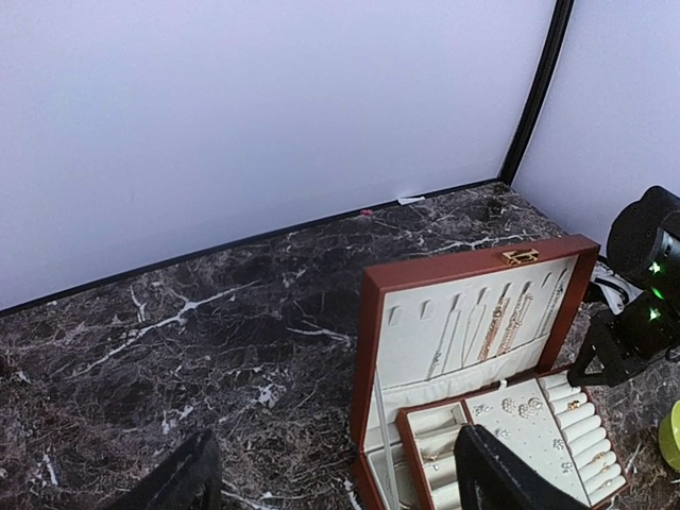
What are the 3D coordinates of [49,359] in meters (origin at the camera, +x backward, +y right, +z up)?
(-0.354, -0.357, -0.131)

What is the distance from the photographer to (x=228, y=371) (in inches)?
15.40

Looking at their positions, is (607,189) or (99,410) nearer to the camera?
(99,410)

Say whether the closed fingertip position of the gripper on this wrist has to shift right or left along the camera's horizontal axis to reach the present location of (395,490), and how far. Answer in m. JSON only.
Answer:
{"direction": "right", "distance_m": 0.051}

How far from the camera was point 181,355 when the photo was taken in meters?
0.396

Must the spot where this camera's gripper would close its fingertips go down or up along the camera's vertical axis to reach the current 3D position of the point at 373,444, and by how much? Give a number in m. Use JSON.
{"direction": "down", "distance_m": 0.111}

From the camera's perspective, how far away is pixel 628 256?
0.642ft

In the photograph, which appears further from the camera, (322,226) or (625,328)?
(322,226)

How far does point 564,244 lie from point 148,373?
1.472 feet

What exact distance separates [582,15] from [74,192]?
0.997m

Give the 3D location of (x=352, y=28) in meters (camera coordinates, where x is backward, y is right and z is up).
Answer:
(-0.437, 0.029, 0.315)

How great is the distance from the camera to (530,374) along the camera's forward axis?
13.77 inches

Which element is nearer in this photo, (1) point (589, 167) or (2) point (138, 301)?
(2) point (138, 301)

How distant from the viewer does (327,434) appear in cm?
34.9

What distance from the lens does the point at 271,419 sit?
1.165 ft

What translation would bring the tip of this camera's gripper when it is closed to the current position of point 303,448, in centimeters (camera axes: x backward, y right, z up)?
(-24.3, -3.0, -14.1)

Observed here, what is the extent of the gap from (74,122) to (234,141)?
0.704 ft

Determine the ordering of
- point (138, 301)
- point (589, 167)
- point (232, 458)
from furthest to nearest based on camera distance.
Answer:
point (589, 167), point (138, 301), point (232, 458)

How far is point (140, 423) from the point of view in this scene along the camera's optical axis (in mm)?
326

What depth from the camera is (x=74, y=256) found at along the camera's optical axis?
17.10 inches

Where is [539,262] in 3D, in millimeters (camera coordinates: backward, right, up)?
(-246, 158, -5)

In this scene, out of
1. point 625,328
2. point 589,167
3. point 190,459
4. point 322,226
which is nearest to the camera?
point 190,459

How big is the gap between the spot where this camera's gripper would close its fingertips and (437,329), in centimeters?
19.3

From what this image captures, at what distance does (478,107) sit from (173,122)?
58.0cm

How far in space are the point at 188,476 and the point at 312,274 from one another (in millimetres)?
452

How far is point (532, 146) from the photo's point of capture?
78.7 cm

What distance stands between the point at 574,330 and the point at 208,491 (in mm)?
585
